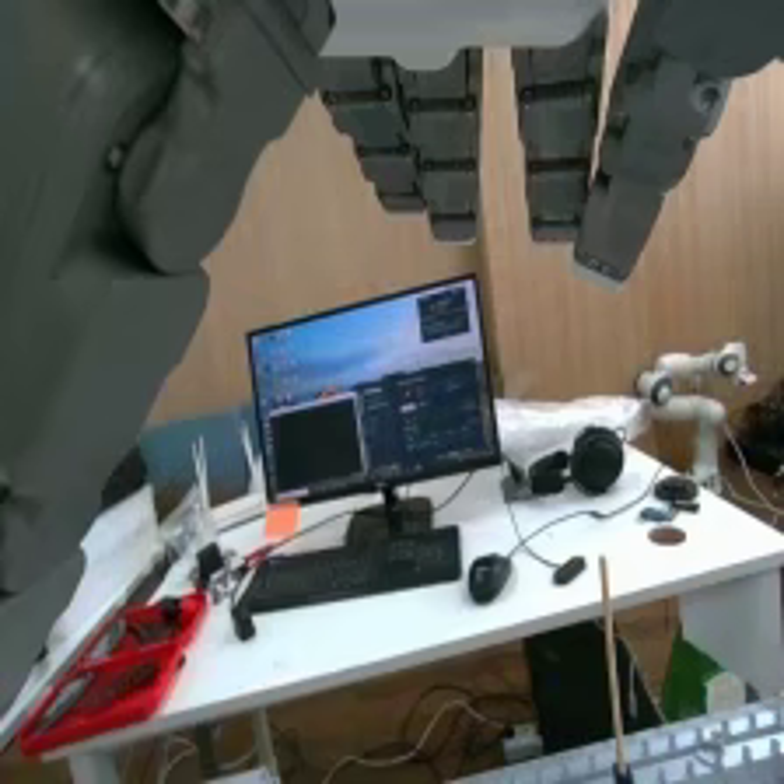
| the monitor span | 53.2 centimeters. |
